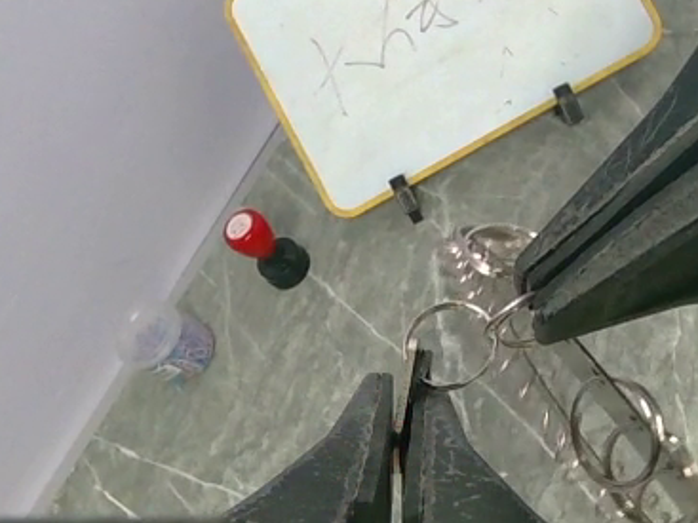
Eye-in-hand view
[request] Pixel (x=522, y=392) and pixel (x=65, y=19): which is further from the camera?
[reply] pixel (x=65, y=19)
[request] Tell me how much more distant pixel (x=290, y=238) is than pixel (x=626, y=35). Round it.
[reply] approximately 5 inches
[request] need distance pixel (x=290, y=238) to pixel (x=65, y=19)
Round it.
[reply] approximately 9 inches
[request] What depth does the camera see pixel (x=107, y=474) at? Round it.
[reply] approximately 25 inches
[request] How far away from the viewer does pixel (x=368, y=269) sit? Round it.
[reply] approximately 24 inches
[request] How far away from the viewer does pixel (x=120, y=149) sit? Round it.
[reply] approximately 26 inches
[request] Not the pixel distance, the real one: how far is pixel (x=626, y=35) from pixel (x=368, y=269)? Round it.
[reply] approximately 11 inches
